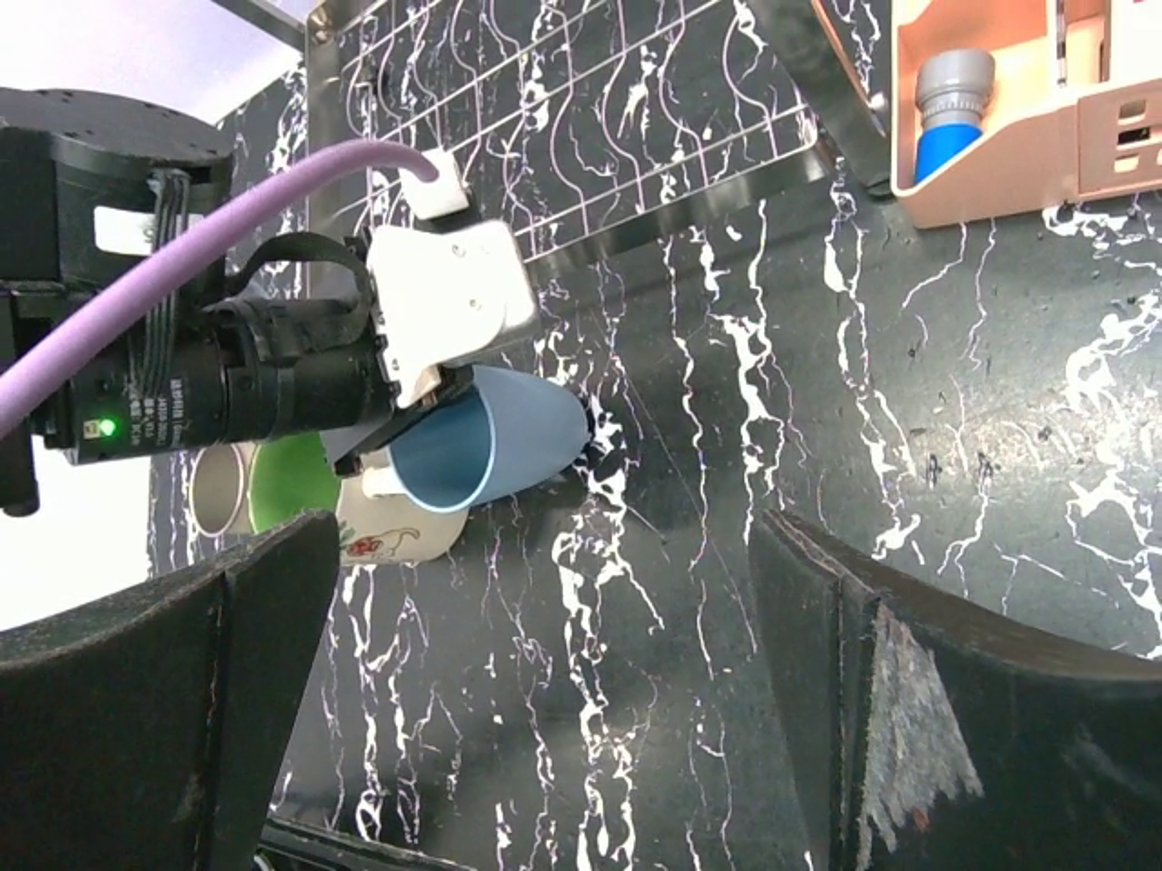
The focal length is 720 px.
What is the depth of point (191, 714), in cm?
9.0
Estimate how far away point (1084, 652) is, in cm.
7.4
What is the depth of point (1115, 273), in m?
0.30
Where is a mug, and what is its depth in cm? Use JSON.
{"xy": [514, 430], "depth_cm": 36.4}
